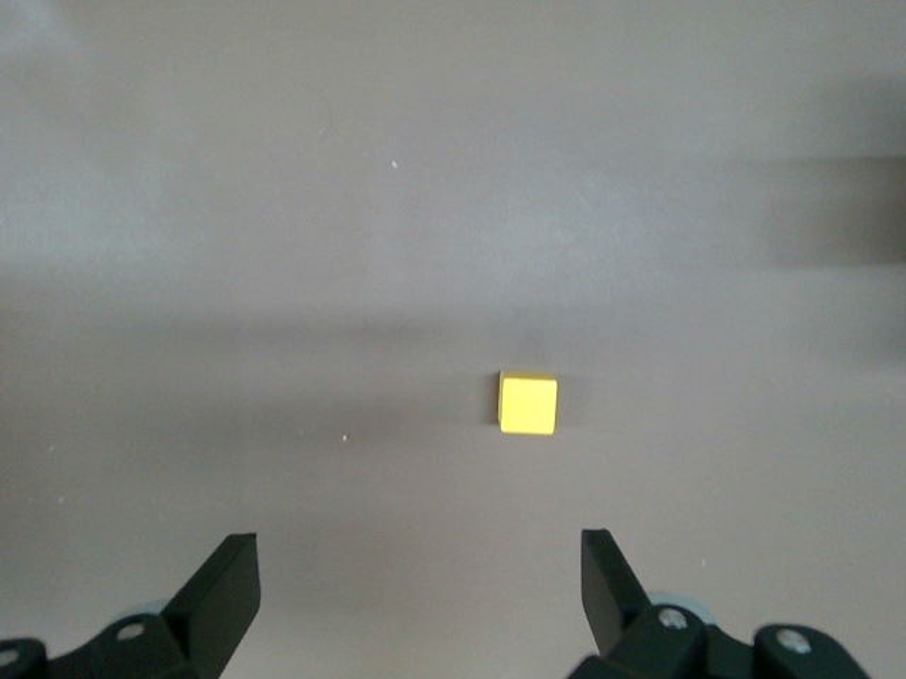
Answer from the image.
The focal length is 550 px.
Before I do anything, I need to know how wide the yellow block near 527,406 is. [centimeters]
5 centimeters
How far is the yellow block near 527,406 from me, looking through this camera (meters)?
0.50 meters
